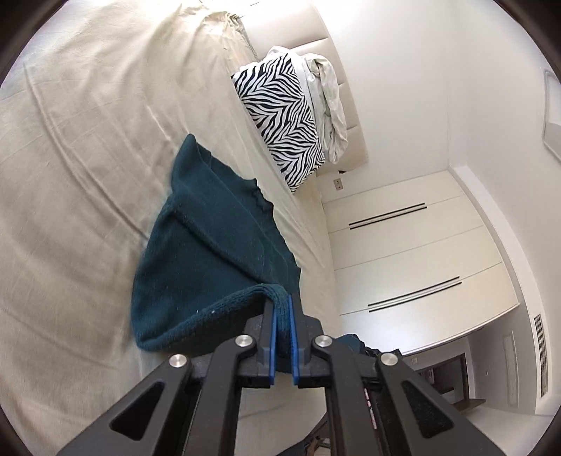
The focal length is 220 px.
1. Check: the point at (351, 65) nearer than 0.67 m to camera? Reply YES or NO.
NO
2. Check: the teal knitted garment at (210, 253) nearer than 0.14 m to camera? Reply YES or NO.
NO
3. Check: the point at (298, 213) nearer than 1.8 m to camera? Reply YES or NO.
YES
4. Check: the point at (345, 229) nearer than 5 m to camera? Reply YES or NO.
YES
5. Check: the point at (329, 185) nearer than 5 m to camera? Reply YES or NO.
YES
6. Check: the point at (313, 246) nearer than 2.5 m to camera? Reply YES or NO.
YES
